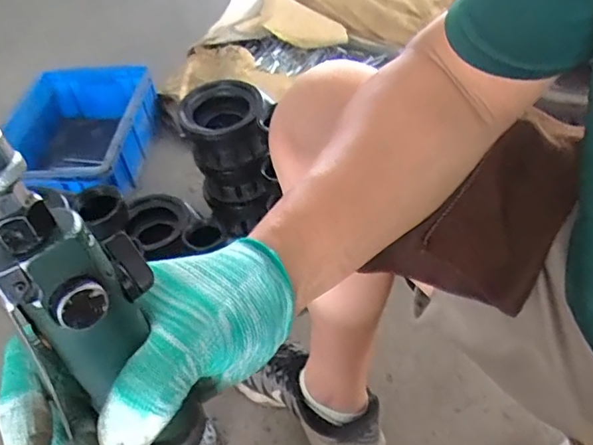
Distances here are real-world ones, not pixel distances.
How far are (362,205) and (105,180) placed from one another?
0.788m

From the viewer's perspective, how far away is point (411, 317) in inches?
33.46

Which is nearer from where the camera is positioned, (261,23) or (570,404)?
(570,404)

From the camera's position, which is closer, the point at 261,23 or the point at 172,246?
the point at 172,246

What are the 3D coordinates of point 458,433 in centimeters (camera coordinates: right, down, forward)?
(22.9, 29.9, 74.6)

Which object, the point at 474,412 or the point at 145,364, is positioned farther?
the point at 474,412

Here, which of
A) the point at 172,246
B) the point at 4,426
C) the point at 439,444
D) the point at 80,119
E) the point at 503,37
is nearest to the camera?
the point at 4,426

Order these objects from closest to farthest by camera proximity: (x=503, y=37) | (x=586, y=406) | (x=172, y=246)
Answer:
(x=503, y=37)
(x=586, y=406)
(x=172, y=246)

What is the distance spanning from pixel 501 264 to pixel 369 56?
1.002 metres

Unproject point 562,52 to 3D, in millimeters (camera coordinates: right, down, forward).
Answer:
(165, -106, 329)

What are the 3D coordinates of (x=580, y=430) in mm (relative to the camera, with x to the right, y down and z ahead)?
(229, 168, 429)

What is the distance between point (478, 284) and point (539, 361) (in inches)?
3.24

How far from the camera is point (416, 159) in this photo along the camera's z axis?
35.4 cm

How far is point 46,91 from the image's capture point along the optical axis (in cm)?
120.0

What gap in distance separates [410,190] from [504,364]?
0.744ft

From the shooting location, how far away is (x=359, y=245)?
13.25 inches

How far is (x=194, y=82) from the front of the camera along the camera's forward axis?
127.9cm

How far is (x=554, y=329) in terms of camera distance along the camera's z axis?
16.20 inches

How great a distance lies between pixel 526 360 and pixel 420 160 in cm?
21.8

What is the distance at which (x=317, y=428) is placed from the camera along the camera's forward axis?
0.667m

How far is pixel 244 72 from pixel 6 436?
1.092 m

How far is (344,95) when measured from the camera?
0.467 meters

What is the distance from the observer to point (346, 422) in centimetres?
66.2
